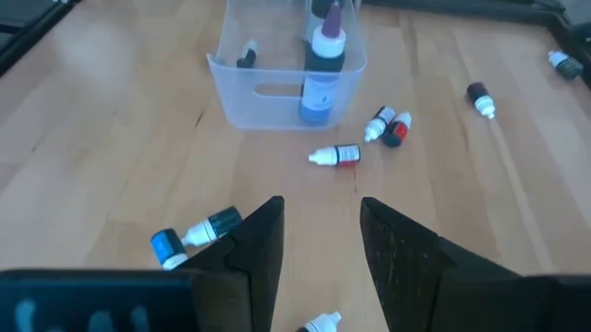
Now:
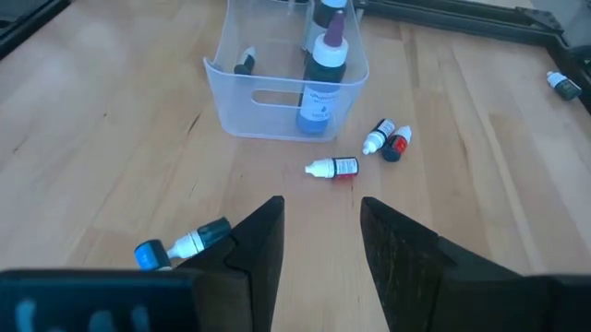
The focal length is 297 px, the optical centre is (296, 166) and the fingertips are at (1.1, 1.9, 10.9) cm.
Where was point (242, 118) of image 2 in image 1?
[246, 111]
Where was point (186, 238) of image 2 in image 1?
[199, 226]
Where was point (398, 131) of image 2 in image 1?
[398, 117]
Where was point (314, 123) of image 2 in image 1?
[316, 112]
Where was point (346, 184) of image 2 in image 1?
[349, 170]
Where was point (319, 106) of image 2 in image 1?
[320, 96]
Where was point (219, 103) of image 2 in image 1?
[223, 98]
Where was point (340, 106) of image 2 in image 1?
[340, 95]
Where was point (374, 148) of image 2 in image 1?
[375, 135]
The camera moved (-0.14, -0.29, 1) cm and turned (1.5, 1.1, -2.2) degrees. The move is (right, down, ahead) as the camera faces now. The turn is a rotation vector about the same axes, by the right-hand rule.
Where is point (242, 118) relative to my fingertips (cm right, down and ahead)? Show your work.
In image 1: (246, 111)
Lens distortion: small
With the camera's turn undone = (246, 111) rotated by (-1.5, -1.1, 2.2) degrees = (242, 117)
Parallax in y = 117 - 118 = -1 px, too small to triangulate
Depth by eye ≈ 27.8 cm
Right of the camera = (x - centre x) * depth / focal length = (242 - 296) * 27.8 / 297 = -5.1 cm
Down from the camera = (y - centre y) * depth / focal length = (118 - 166) * 27.8 / 297 = -4.5 cm
Offset = (right, down, depth) - fingertips = (-5.1, -4.5, 27.8) - (1.1, 1.9, 10.9) = (-6.2, -6.4, 16.9) cm
Between the fingers? no
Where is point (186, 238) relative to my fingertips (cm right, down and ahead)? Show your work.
In image 1: (199, 226)
Lens distortion: small
With the camera's turn undone = (199, 226) rotated by (-1.5, -1.1, 2.2) degrees = (190, 231)
Parallax in y = 231 - 238 = -7 px, too small to triangulate
Depth by eye ≈ 21.7 cm
Right of the camera = (x - centre x) * depth / focal length = (186 - 296) * 21.7 / 297 = -8.0 cm
Down from the camera = (y - centre y) * depth / focal length = (238 - 166) * 21.7 / 297 = 5.3 cm
Offset = (right, down, depth) - fingertips = (-8.0, 5.3, 21.7) - (1.1, 1.9, 10.9) = (-9.1, 3.4, 10.8) cm
Between the fingers? no
